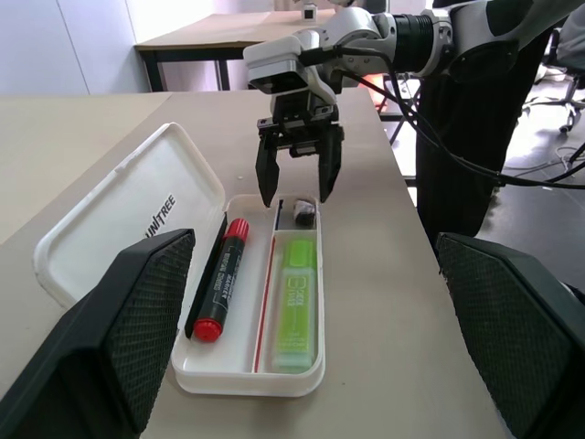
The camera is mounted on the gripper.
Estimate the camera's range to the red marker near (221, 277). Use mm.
about 261 mm

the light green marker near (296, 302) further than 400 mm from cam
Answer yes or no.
no

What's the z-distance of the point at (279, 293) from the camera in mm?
about 264 mm

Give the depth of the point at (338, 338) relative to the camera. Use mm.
about 230 mm

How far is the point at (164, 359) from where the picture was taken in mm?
about 79 mm

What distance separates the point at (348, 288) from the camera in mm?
about 269 mm

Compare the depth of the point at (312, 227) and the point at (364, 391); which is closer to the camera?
the point at (364, 391)

